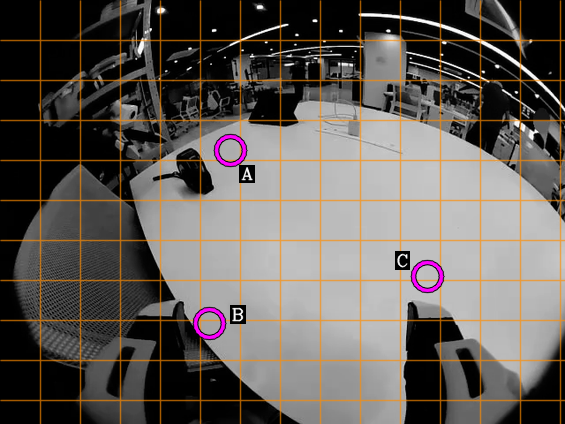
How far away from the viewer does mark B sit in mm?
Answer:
Roughly 177 millimeters.
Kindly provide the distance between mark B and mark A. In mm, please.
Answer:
Roughly 484 millimeters.
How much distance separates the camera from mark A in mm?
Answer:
Roughly 526 millimeters.
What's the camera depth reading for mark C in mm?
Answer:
Roughly 193 millimeters.
